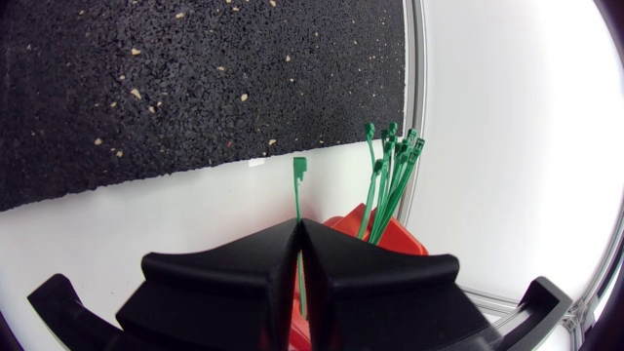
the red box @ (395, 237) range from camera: 0.193 meters
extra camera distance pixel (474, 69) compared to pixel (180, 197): 0.233 meters
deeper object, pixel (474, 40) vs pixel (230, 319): Pixel (474, 40)
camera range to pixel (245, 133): 0.133 meters
